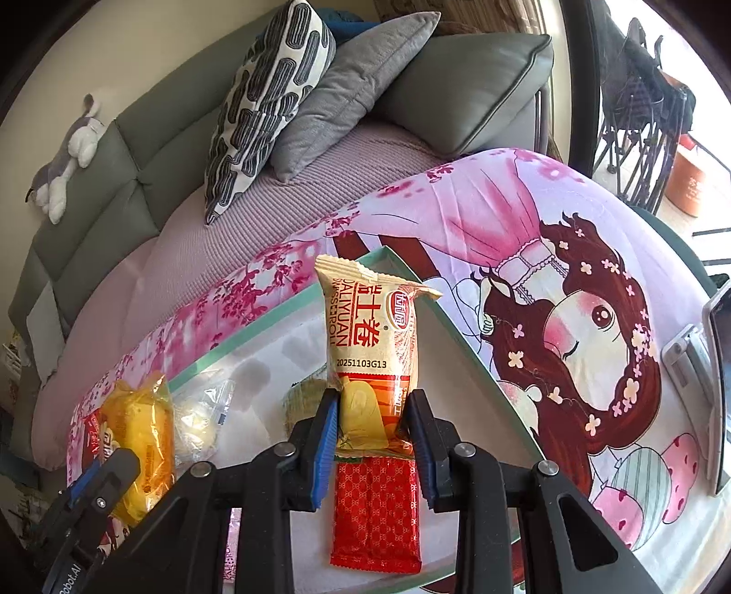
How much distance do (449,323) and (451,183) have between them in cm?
20.8

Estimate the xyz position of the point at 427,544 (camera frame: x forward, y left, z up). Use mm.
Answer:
(121, -39, -153)

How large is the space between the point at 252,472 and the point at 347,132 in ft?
1.656

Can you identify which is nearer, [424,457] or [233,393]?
[424,457]

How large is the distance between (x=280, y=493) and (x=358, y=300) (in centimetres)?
8.4

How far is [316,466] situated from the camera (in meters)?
0.069

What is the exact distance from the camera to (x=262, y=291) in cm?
30.3

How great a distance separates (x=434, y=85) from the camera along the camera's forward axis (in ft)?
1.121

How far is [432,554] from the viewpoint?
0.380 ft

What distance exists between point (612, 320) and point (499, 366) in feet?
0.350

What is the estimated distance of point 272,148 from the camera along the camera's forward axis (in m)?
0.425

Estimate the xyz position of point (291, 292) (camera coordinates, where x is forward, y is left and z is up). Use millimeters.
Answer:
(287, 77, 5)

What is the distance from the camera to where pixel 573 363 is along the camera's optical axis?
0.509 feet

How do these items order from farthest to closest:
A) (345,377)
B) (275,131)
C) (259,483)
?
(275,131) > (345,377) > (259,483)

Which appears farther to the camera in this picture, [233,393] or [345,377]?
[233,393]

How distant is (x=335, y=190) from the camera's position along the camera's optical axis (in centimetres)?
39.1

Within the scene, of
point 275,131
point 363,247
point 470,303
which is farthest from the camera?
point 275,131

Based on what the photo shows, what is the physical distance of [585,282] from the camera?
0.184m

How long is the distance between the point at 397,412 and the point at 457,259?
17.6 centimetres

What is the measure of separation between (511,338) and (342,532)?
0.594 ft

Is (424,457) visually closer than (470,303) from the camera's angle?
Yes

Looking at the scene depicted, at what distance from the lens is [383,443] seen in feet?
0.343

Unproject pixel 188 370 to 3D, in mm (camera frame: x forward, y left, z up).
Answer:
(239, 181, -70)
